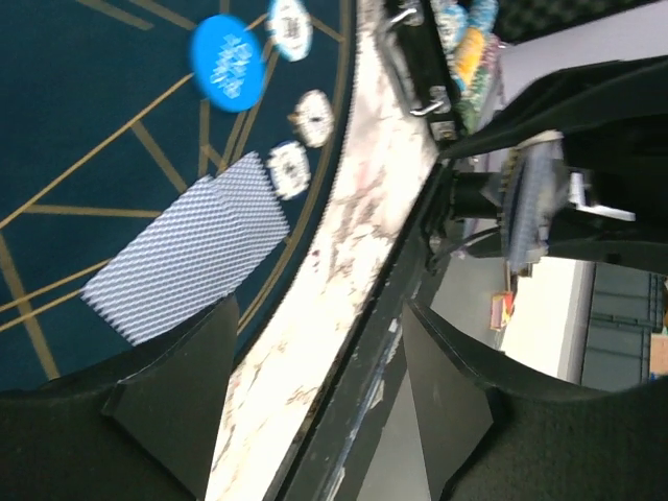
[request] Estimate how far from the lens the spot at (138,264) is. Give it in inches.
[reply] It's about 7.9 in away.
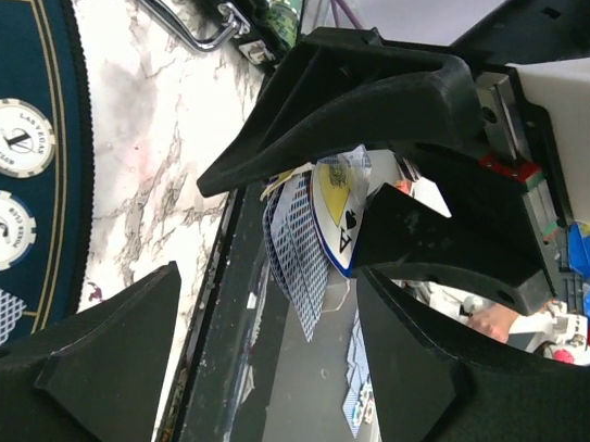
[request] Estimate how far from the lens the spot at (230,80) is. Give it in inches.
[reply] It's about 15.4 in away.
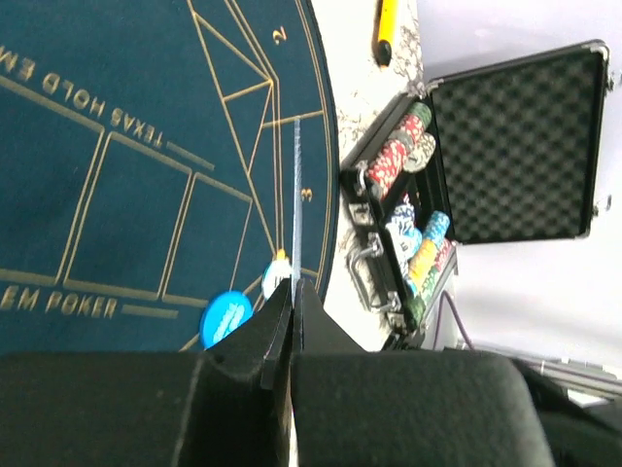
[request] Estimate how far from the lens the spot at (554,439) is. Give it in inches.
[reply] It's about 8.8 in away.
